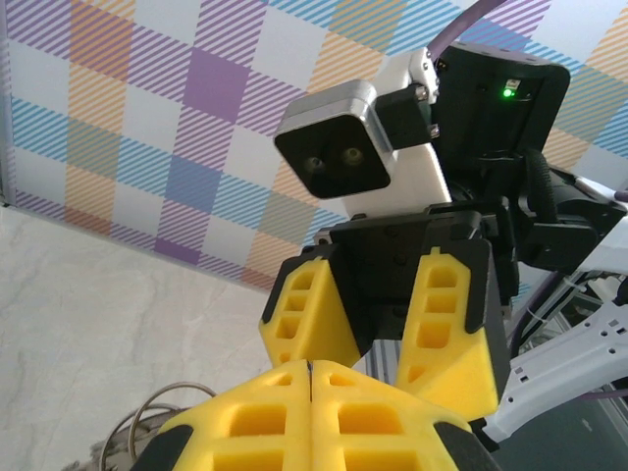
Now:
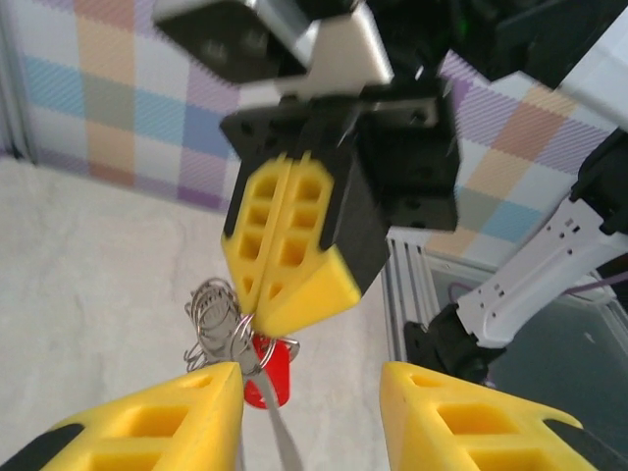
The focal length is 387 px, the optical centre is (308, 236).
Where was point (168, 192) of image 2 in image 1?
[143, 243]
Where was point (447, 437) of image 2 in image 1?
on the gripper
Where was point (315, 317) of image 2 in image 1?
moved
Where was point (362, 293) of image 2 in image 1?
moved
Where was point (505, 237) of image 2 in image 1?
hidden
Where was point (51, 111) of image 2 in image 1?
[32, 153]
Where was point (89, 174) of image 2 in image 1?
[64, 219]
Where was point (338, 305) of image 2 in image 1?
moved
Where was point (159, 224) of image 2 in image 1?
[129, 276]
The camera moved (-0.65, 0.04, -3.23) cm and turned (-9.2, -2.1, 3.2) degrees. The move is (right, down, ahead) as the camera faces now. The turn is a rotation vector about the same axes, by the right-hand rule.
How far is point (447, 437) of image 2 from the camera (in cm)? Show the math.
Match in image 1: it moves with the camera, so can't triangulate
Depth by eye ≈ 5.9 cm
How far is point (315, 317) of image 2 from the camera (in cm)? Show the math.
Match in image 1: it moved, so can't triangulate
Depth by eye ≈ 14.2 cm
